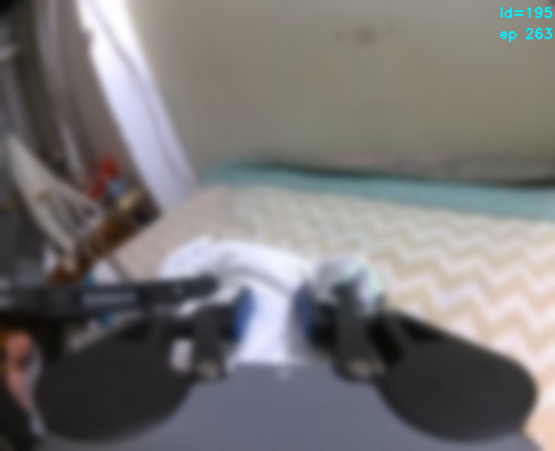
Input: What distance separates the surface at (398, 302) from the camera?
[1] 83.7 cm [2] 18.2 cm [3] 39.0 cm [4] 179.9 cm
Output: 2
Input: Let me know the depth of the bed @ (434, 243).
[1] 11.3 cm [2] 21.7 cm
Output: 2
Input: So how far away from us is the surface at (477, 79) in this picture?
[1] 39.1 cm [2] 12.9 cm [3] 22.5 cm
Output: 3
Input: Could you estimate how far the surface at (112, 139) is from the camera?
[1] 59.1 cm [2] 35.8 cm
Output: 1
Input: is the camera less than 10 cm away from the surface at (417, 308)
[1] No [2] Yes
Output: 1
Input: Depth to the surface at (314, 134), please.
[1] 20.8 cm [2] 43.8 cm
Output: 2
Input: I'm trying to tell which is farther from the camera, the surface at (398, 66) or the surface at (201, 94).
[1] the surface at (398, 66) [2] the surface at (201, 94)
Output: 2
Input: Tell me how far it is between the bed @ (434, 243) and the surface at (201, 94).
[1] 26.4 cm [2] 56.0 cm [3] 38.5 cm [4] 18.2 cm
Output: 2
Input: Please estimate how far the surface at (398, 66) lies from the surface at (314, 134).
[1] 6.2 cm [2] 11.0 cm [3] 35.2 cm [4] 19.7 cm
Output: 4
